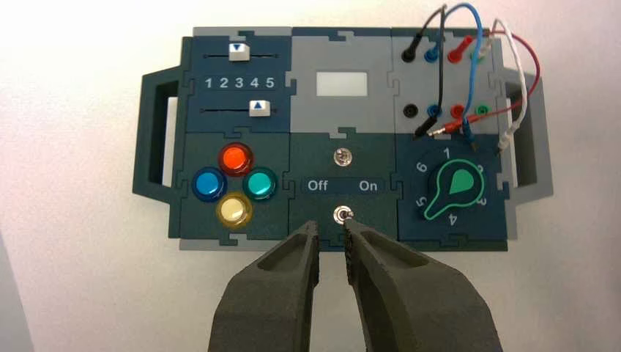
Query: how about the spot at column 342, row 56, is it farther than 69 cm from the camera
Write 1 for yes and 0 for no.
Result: 0
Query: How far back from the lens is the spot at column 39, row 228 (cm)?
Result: Maybe 37.5 cm.
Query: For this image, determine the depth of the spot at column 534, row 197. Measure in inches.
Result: Roughly 11.4 in from the viewpoint.
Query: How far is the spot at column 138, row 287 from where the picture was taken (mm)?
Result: I'd say 366 mm.
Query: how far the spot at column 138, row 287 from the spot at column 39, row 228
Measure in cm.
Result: About 14.0 cm, straight-line.
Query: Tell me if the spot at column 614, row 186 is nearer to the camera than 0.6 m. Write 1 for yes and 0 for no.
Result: 1
